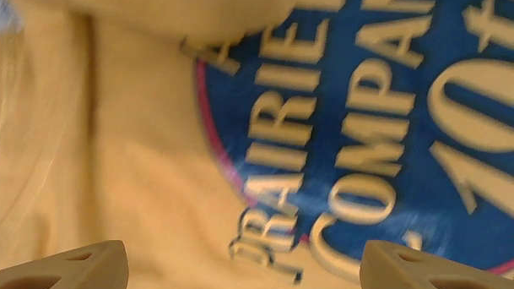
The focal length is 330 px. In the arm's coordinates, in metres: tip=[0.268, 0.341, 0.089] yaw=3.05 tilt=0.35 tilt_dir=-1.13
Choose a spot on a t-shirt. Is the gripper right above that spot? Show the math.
T-shirt: pixel (245, 163)
Going straight down, the gripper lands at: (264, 202)
Offset right in the image ≈ -0.008 m
Offset up in the image ≈ 0.016 m
Image right, in the arm's axes = (cos(yaw), sin(yaw)) = (cos(3.05), sin(3.05)) = (-0.996, 0.091)
Image up, in the arm's axes = (-sin(yaw), cos(yaw)) = (-0.091, -0.996)
Move = offset right × image right + offset up × image up = -0.008 × (-0.996, 0.091) + 0.016 × (-0.091, -0.996) = (0.007, -0.017) m
Target = tip + move = (0.268, 0.341) + (0.007, -0.017) = (0.275, 0.324) m
Length of the move = √(0.007² + (-0.017)²) = 0.018 m
Lined up (within 0.02 m)? 0.018 < 0.02, so yes
